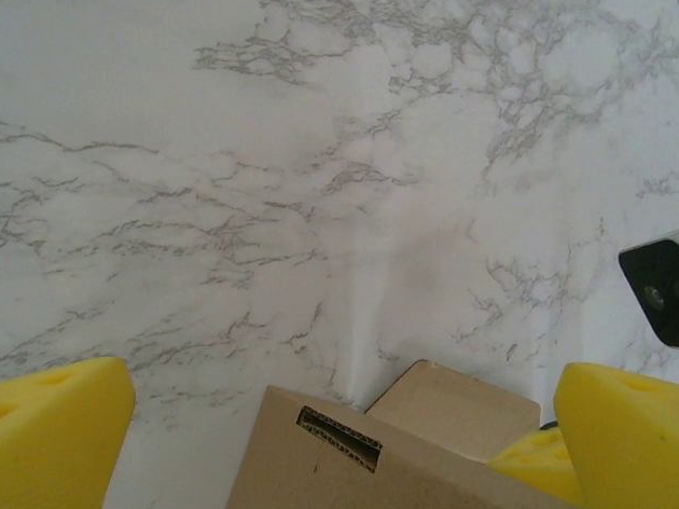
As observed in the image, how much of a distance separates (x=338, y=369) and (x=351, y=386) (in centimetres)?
1.3

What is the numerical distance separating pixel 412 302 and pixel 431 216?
0.187 feet

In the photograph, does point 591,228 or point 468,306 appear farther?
point 591,228

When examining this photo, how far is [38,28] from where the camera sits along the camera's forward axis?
0.584ft

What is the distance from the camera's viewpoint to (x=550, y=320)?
1.021 feet

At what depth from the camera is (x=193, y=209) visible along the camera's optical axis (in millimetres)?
201

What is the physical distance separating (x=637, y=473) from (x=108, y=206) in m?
0.20

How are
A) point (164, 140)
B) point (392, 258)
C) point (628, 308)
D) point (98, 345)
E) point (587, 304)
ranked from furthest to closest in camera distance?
point (628, 308)
point (587, 304)
point (392, 258)
point (164, 140)
point (98, 345)

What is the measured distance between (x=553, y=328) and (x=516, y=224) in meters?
0.08

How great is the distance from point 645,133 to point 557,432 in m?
0.38

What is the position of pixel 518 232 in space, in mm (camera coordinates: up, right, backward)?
(16, 131, -306)

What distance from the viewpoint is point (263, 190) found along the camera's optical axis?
21.8 centimetres

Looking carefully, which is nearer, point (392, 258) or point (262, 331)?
point (262, 331)

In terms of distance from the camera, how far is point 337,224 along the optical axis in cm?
23.6

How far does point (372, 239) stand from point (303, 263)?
0.151 ft

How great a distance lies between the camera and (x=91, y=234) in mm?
180

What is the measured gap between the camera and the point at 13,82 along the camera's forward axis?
17.2 cm

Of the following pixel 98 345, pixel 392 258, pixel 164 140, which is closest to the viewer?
pixel 98 345

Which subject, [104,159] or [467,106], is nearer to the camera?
[104,159]

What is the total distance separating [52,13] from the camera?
7.13 inches

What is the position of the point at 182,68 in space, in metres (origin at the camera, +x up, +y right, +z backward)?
(0.091, -0.077, -0.205)

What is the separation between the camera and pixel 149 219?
0.19 meters

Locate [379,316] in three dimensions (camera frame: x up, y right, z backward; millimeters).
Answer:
(-36, 23, -243)
